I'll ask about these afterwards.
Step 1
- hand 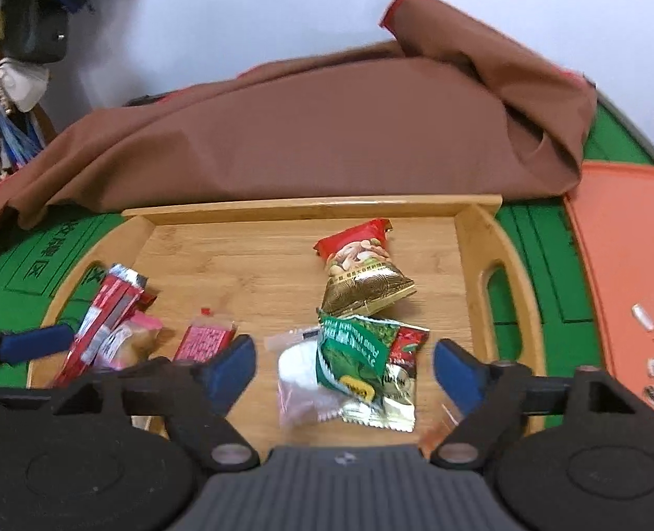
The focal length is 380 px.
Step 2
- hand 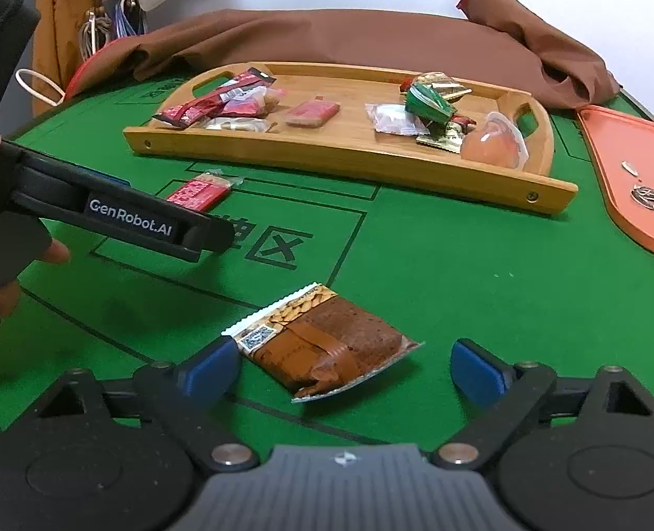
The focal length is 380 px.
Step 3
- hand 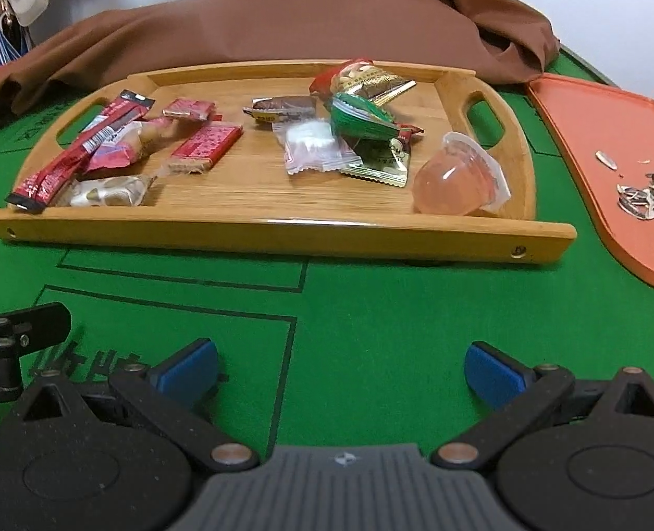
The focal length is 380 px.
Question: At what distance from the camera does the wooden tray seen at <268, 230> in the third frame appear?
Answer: Approximately 183 mm

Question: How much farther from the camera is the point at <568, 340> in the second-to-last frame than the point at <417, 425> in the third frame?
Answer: 25 mm

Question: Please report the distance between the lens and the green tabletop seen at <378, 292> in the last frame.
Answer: Approximately 184 mm

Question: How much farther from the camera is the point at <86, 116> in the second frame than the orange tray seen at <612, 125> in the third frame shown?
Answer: 142 mm

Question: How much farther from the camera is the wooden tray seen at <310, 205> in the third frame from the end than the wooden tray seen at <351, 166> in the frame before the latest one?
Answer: 71 mm

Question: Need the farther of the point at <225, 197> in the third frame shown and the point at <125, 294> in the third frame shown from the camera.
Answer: The point at <225, 197> in the third frame shown

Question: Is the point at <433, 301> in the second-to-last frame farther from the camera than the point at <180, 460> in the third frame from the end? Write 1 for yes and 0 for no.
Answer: 1

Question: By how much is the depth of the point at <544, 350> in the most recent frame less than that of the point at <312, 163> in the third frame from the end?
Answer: 209 mm

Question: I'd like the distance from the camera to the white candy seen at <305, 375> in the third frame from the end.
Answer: Approximately 217 mm

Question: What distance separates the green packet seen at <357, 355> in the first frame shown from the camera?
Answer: Approximately 204 mm

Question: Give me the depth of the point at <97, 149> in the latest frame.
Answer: Approximately 236 mm

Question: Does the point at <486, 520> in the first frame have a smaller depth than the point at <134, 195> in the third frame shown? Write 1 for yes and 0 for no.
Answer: 1

